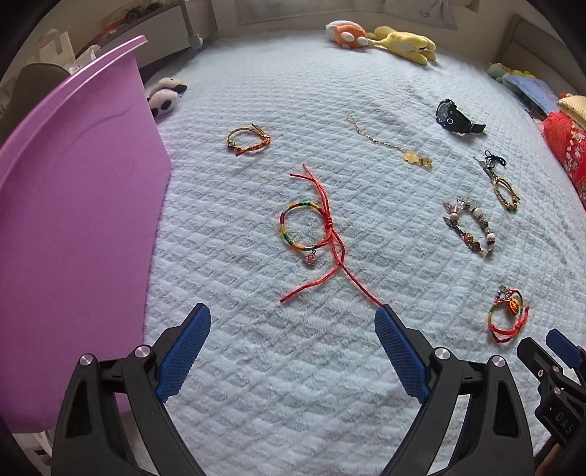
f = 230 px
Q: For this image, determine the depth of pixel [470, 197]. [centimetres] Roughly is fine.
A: 21 cm, roughly.
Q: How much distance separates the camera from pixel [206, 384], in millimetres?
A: About 143 mm.
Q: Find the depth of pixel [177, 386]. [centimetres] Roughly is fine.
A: About 7 cm.
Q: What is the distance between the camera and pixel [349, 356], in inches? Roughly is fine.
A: 6 in from the camera.
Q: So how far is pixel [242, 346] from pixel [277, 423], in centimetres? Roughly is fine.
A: Roughly 7 cm.
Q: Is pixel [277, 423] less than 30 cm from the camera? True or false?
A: true
